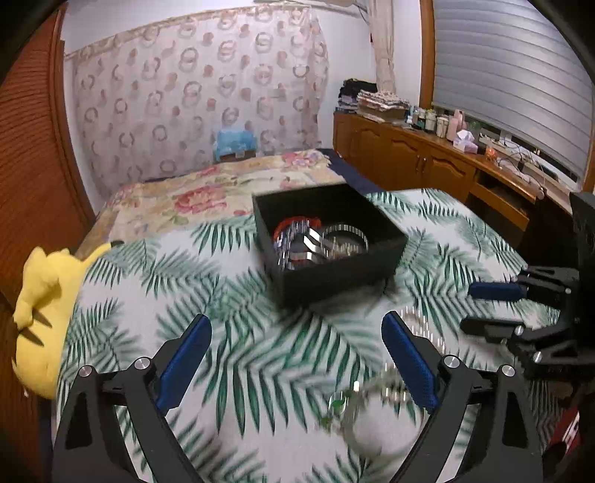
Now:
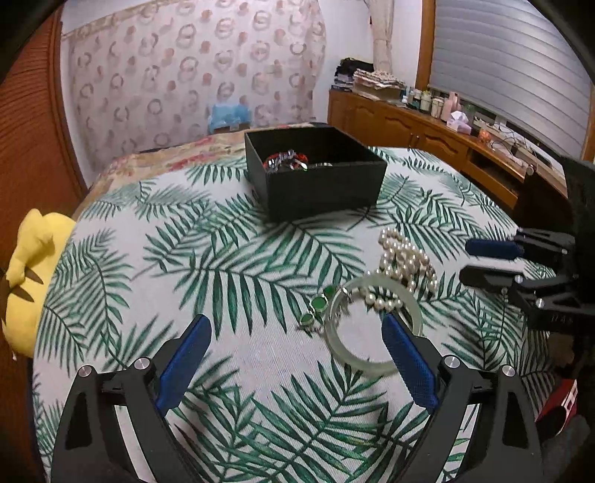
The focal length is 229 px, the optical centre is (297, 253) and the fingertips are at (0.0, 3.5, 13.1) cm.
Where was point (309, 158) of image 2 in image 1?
[322, 219]
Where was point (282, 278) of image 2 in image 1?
[301, 377]
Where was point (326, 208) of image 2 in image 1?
[343, 285]
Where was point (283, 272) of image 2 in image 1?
[302, 370]
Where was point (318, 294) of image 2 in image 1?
[337, 392]
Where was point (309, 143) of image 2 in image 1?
[320, 199]
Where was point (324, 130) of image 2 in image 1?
[335, 188]
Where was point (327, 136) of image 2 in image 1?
[339, 192]
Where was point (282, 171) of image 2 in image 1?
[295, 258]
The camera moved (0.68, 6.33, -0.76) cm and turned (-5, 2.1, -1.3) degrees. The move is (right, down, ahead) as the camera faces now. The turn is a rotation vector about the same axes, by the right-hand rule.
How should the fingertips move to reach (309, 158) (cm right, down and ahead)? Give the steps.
Same point in image 1: (322, 219)
Lens distortion: too large to triangulate
Depth ≈ 30.6 cm
Right of the camera ≈ 1.8 cm
Down from the camera ≈ -13.4 cm
Offset = (right, down, depth) − fingertips = (1.8, -13.4, 30.6) − (0.0, 3.5, 13.1) = (1.8, -16.9, 17.5) cm
Between the fingers? no
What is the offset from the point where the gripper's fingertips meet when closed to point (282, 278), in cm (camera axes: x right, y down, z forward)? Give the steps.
Same point in image 1: (301, 377)
Lens distortion: too large to triangulate
Depth ≈ 17.8 cm
Right of the camera = (x − centre x) × depth ÷ focal length = (282 − 297) × 17.8 ÷ 229 = -1.2 cm
Down from the camera = (y − centre y) × depth ÷ focal length = (278 − 253) × 17.8 ÷ 229 = 1.9 cm
Offset = (right, down, depth) − fingertips = (-1.2, 1.9, 17.8) − (0.0, 3.5, 13.1) = (-1.2, -1.6, 4.7) cm
Between the fingers? no
